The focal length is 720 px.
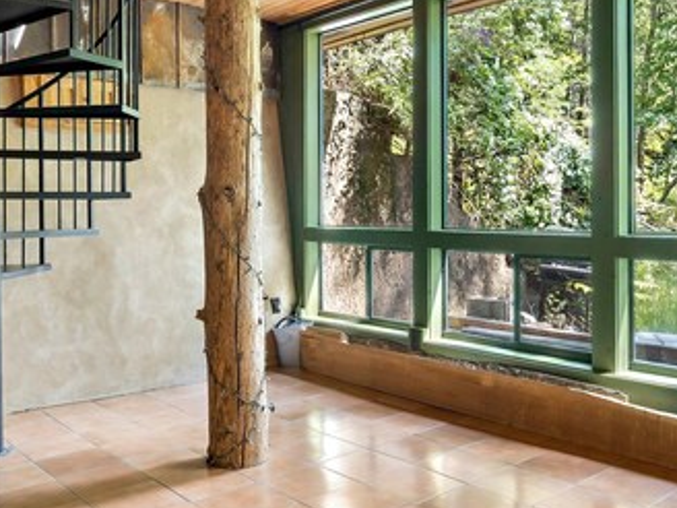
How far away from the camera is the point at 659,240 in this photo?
4.07 metres

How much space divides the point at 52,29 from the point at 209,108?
6.82 ft

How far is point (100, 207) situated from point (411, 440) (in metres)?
2.85

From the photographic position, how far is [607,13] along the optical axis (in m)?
4.18

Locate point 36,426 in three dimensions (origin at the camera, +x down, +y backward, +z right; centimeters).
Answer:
(109, -474, -193)

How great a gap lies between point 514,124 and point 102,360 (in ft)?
11.3

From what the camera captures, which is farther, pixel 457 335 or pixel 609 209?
pixel 457 335

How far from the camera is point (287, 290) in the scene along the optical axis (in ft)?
22.0

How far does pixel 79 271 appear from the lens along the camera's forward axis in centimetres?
530

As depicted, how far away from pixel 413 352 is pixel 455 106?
1894mm

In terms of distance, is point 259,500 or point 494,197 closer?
point 259,500

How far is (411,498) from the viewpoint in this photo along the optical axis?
11.4 ft

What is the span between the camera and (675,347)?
163 inches

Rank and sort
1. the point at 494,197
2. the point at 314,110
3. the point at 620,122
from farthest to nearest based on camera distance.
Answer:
the point at 314,110 → the point at 494,197 → the point at 620,122

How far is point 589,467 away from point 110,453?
264 centimetres

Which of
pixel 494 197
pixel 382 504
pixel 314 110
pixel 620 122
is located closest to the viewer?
pixel 382 504

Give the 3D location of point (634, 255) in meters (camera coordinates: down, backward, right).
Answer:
(0.00, -4.20, 1.74)

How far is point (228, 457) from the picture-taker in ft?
12.9

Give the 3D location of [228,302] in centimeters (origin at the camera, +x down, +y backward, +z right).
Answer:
(25, -385, -58)

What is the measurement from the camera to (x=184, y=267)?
228 inches

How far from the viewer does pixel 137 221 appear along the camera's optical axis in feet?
18.2

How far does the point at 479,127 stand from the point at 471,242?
848mm

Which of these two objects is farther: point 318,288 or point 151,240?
point 318,288
